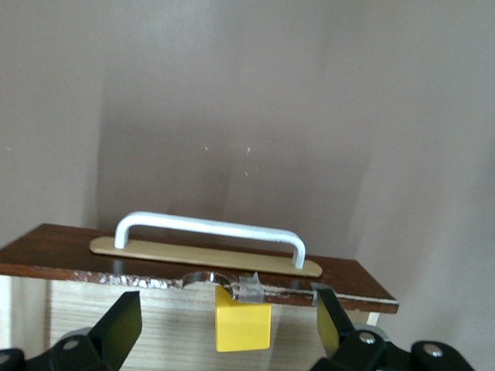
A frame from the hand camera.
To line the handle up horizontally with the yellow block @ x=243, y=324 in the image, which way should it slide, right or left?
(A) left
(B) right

(B) right

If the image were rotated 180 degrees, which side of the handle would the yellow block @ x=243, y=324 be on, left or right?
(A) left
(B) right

(A) left

